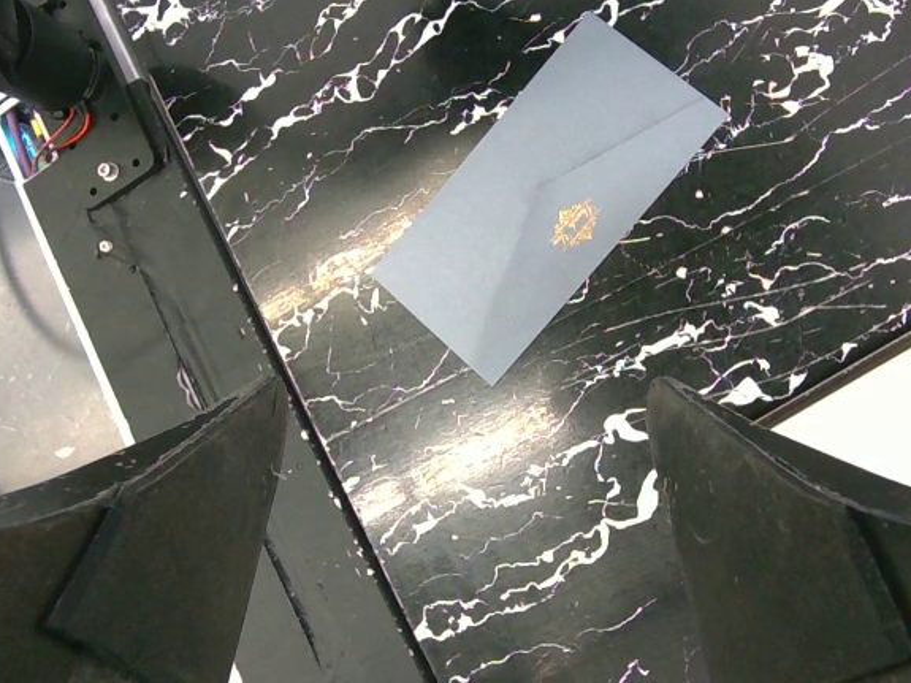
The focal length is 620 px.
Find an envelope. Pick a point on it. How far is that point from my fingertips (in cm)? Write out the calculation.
Where the fingertips would meet: at (466, 390), depth: about 14.9 cm
Envelope: at (606, 124), depth: about 38.5 cm
Forward = object depth - fingertip depth = 38.5 - 14.9 = 23.6 cm
Right of the fingertips: about 8.4 cm
Down from the fingertips: about -13.4 cm
Distance = sqrt(forward^2 + right^2 + down^2) = sqrt(23.6^2 + 8.4^2 + (-13.4)^2) = 28.4 cm
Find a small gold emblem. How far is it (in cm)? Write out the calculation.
Location: (574, 230)
Opposite edges: (570, 246), (582, 202)
Size in the image = sqrt((582 - 570)^2 + (246 - 202)^2) = 46 px
True size: about 2.8 cm
Distance from the camera = focal length * true size / size in the image = 620 * 2.8 / 46 = 37.7 cm
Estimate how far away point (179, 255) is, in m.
0.44
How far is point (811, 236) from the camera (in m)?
0.36
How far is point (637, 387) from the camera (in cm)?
37.8
